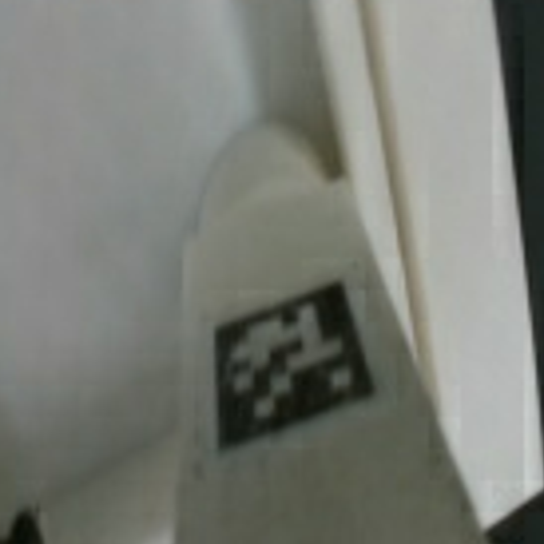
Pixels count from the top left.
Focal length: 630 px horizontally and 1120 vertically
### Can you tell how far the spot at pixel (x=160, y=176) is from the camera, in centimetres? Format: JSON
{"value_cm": 14.5}

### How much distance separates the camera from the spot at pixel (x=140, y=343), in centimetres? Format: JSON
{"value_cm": 15.3}

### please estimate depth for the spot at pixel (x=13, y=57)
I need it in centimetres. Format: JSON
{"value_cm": 13.7}

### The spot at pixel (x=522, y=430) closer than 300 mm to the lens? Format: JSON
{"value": true}

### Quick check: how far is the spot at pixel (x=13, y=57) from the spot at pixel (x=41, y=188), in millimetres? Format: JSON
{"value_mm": 17}

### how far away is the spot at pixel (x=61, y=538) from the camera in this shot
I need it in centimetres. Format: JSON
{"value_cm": 15.0}

